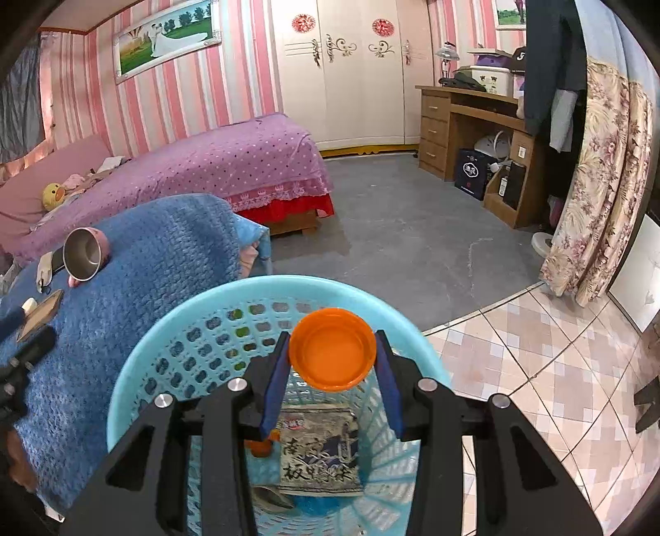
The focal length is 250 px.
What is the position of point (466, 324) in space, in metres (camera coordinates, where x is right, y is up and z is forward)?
(0.447, -0.177, 0.742)

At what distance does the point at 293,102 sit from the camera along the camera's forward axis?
1.872 m

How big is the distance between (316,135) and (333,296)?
2.304 metres

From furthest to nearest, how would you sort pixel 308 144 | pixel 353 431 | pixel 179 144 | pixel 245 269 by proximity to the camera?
pixel 179 144, pixel 308 144, pixel 245 269, pixel 353 431

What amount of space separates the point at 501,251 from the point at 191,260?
4.046 ft

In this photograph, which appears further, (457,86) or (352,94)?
(352,94)

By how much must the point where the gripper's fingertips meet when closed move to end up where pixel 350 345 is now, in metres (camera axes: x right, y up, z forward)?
(0.008, 0.003, -0.018)

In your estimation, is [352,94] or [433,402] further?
[352,94]

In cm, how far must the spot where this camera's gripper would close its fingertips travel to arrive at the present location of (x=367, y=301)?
7.2

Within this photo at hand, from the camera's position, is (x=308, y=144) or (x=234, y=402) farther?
(x=308, y=144)

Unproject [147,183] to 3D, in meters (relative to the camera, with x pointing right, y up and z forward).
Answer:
(-0.774, 0.367, 0.821)

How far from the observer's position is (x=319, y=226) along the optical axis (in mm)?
1273

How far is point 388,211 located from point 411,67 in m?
1.805

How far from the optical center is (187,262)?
1.046 ft

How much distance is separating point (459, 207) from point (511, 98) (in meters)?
0.762

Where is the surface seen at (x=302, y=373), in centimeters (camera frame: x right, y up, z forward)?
(-1.2, -4.6, 10.6)

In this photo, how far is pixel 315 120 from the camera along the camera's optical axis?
2031mm

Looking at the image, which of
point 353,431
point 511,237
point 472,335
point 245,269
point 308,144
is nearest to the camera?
point 353,431

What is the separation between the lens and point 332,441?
0.244m

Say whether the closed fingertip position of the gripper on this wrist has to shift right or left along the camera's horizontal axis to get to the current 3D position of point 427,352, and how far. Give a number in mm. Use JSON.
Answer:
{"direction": "right", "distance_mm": 62}

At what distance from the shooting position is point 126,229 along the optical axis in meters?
0.336

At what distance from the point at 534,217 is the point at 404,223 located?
0.849 metres

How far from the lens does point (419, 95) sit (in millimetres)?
2027

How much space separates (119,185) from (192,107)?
1873 millimetres

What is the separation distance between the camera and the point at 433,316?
0.787 m

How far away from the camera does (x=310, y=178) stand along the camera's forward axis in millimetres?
964

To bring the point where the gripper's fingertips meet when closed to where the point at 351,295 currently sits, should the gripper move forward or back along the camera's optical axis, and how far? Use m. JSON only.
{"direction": "forward", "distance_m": 0.073}
